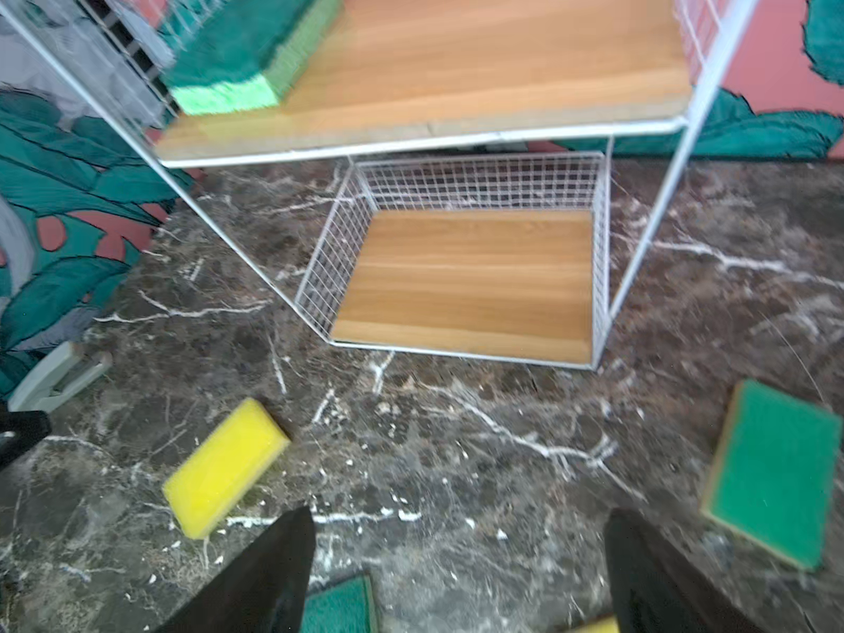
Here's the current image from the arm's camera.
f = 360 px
**For a time-of-flight sensor at the lens, would the shelved green sponge located at [241, 62] or the soft yellow foam sponge located at [216, 476] return its echo earlier? Answer the soft yellow foam sponge located at [216, 476] or the shelved green sponge located at [241, 62].**
The shelved green sponge

**From the camera's view, which side of the gripper is the shelved green sponge located at [241, 62] on, left or right?**
Left

**If the two vertical halves of the frame changed places, would the soft yellow foam sponge located at [216, 476] be found to the right of the centre line?**
Yes

